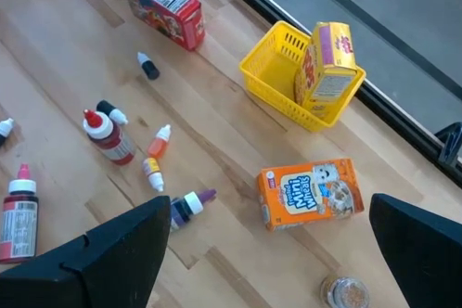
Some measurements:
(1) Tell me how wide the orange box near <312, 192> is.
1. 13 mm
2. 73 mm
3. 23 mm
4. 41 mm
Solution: 2. 73 mm
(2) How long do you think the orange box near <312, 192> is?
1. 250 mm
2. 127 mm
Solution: 2. 127 mm
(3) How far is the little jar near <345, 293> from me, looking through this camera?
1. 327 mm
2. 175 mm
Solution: 1. 327 mm
